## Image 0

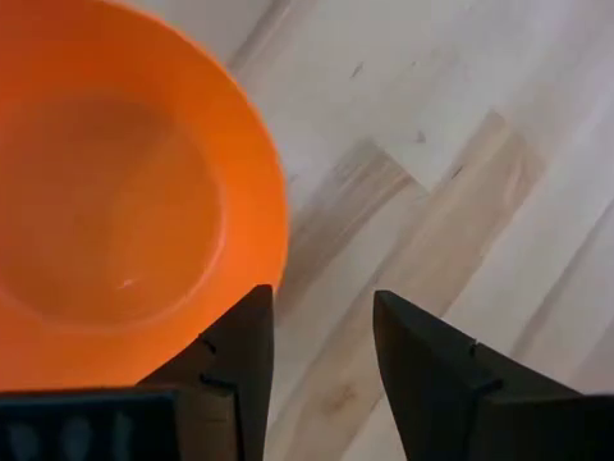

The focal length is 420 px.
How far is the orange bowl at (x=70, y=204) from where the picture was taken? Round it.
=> 6 inches
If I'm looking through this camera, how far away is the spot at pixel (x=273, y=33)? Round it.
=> 7 inches
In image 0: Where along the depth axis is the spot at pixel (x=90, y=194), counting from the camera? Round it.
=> 6 inches
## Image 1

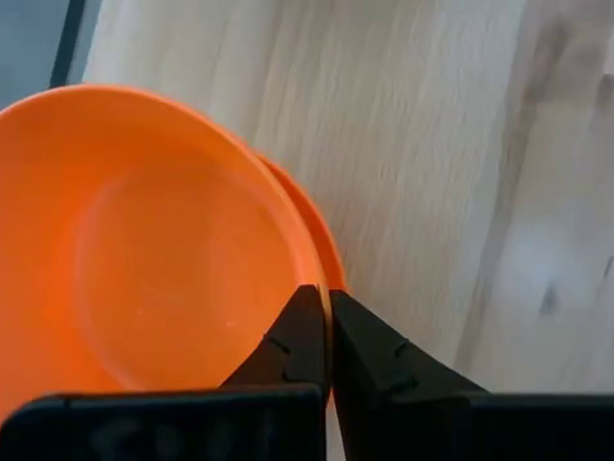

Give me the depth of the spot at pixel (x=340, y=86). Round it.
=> 13 inches
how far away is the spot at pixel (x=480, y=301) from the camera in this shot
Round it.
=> 12 inches
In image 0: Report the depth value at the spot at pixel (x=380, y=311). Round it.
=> 4 inches
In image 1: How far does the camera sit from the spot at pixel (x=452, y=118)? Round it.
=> 12 inches
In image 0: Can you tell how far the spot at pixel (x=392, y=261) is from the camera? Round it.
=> 8 inches
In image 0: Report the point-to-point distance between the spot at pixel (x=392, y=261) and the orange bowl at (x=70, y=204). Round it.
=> 5 inches
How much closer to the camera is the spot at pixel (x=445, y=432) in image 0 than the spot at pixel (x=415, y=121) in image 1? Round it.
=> 10 inches
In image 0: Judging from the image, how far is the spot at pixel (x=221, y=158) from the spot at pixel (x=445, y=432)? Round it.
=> 5 inches
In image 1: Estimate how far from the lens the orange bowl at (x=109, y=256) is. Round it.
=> 6 inches
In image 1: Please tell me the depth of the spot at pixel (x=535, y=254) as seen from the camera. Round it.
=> 12 inches
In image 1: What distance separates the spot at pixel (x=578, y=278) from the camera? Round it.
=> 11 inches
